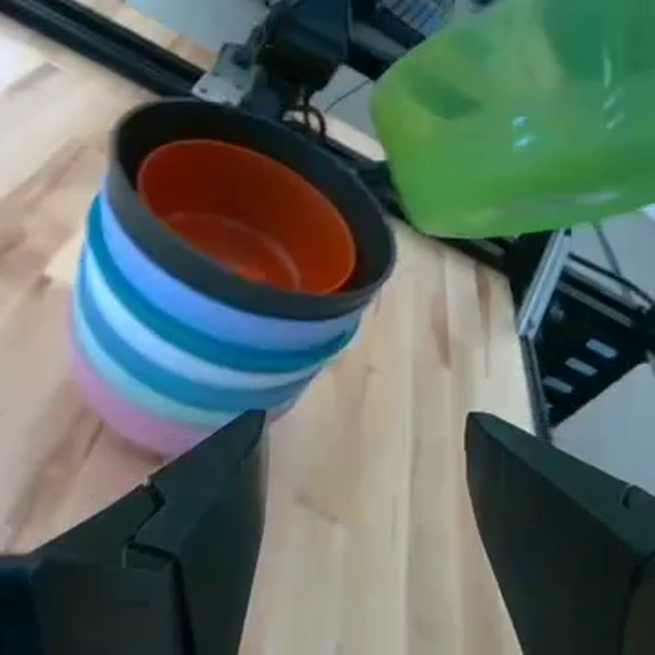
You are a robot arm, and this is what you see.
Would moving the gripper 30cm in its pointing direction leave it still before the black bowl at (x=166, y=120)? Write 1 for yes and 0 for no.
0
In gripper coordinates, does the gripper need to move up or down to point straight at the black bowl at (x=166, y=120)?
up
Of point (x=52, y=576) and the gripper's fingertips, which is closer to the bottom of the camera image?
point (x=52, y=576)
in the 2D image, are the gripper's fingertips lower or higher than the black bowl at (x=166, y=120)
lower
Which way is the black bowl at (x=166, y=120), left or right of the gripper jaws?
left
